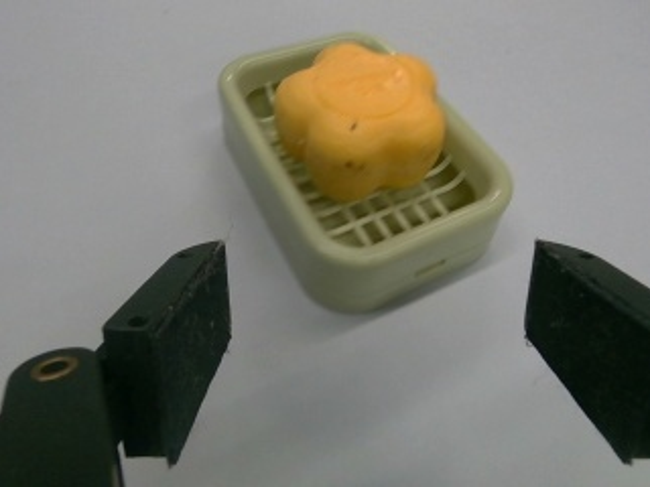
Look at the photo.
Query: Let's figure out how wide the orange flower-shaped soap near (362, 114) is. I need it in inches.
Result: roughly 2.3 inches
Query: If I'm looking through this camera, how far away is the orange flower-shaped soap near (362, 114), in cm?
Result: roughly 15.0 centimetres
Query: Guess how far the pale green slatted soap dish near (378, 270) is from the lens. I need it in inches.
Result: roughly 5.8 inches
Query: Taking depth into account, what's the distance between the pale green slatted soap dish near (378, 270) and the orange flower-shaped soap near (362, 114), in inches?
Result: roughly 2.1 inches
